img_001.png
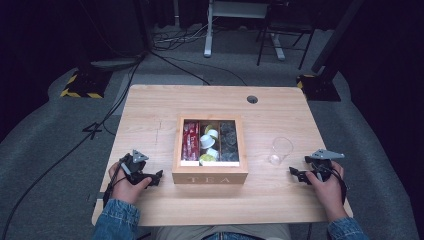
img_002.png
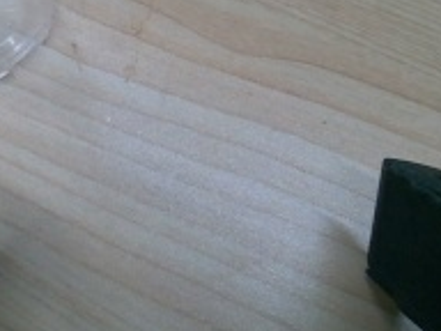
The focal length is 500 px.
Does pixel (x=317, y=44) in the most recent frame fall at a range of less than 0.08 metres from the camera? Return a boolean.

false

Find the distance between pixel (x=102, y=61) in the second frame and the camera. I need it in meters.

0.124 metres

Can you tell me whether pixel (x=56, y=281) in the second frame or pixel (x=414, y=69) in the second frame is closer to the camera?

pixel (x=56, y=281) in the second frame

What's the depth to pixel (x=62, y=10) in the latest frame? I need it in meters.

0.130 metres

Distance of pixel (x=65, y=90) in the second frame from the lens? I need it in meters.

0.118 metres

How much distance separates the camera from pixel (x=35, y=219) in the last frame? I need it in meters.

0.103 metres

